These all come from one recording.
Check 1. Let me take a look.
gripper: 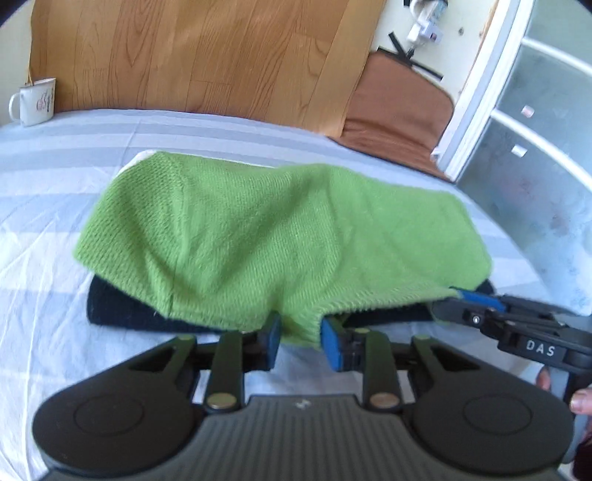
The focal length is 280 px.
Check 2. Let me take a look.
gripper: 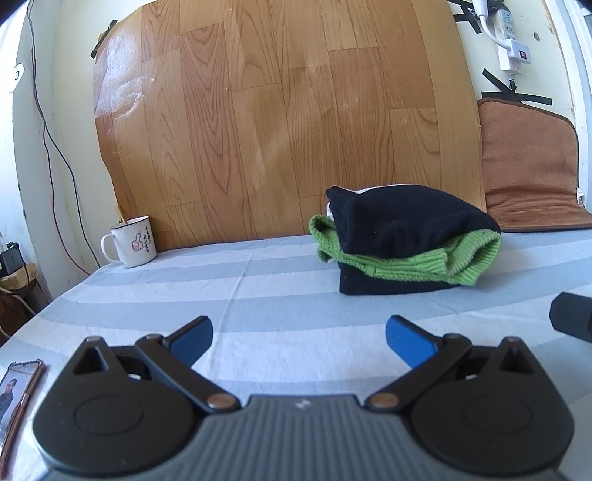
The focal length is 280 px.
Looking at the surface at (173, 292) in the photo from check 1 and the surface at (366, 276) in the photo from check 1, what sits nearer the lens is the surface at (173, 292) in the photo from check 1.
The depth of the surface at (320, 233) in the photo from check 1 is 210 millimeters.
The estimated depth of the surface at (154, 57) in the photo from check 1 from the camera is 364 millimeters.
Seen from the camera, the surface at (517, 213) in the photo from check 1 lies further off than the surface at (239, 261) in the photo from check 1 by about 373 millimeters.
